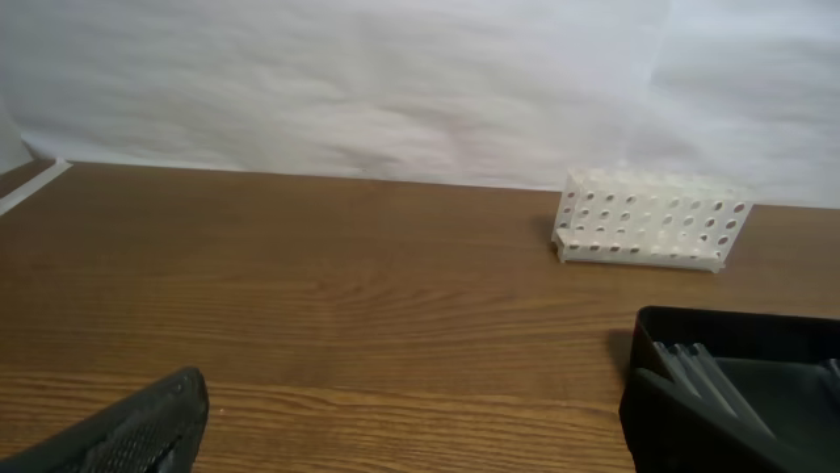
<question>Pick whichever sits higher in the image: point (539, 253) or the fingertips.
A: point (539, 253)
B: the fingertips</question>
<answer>A</answer>
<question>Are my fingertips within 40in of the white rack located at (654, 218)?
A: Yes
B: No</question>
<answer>A</answer>
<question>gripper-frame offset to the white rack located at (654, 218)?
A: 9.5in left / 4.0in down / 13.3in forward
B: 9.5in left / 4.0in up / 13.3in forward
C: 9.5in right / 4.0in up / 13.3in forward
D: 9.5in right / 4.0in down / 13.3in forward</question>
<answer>D</answer>
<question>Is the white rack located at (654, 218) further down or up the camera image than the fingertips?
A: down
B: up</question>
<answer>B</answer>
